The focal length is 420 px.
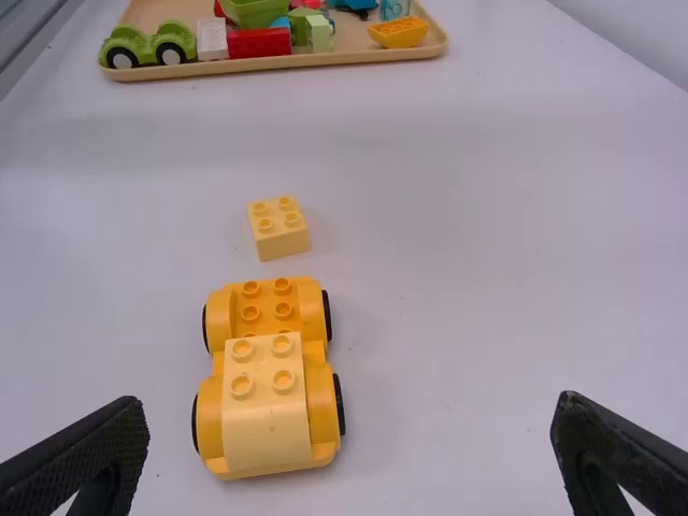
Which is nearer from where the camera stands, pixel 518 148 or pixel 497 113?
pixel 518 148

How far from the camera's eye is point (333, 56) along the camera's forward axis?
1.449ft

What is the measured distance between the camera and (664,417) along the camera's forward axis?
0.636 ft

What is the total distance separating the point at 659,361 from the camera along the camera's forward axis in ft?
0.70

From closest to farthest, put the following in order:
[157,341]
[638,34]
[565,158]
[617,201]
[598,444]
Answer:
[598,444]
[157,341]
[617,201]
[565,158]
[638,34]

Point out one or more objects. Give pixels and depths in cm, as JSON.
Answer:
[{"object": "wheeled car", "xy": [267, 413], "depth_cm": 15.9}, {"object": "worktop", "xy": [462, 270], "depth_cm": 25.6}, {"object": "yellow block", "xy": [281, 228], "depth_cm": 25.4}]

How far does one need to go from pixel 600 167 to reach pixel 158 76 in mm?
418

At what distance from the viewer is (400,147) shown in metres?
0.34

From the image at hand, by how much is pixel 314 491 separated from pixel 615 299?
195 mm

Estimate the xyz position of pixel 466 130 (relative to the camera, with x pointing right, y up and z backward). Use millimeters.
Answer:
(104, 114, -362)

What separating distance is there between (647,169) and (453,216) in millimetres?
171

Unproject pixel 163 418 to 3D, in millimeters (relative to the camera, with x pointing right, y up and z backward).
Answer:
(-85, -73, -195)

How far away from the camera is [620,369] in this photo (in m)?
0.21

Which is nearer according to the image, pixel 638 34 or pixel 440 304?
pixel 440 304

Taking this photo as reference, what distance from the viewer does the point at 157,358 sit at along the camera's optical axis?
8.51 inches

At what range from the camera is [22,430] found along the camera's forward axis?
192 mm

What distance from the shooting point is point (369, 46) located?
47.6 centimetres

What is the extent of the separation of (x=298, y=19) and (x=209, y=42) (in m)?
0.10
